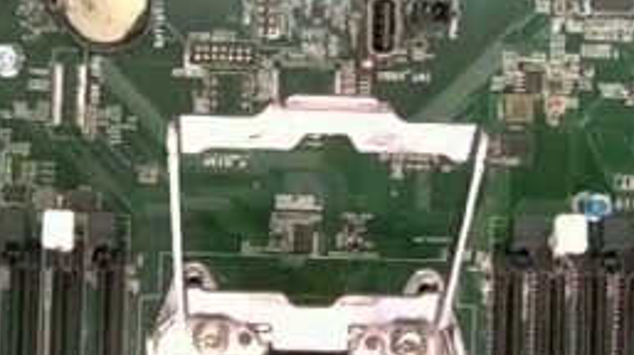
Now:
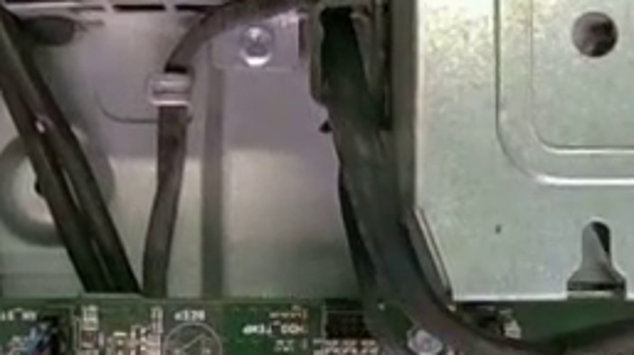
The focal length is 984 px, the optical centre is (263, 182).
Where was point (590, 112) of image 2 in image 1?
out of view
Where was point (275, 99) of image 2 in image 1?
out of view
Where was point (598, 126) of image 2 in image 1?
out of view
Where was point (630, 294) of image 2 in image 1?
out of view
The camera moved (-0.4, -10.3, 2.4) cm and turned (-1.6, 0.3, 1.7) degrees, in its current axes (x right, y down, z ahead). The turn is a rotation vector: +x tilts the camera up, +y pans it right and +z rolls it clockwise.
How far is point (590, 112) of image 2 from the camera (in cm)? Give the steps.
Match in image 1: out of view, so can't triangulate
Estimated depth ≈ 13.1 cm
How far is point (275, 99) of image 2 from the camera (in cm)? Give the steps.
Match in image 1: out of view, so can't triangulate
Estimated depth ≈ 22.6 cm
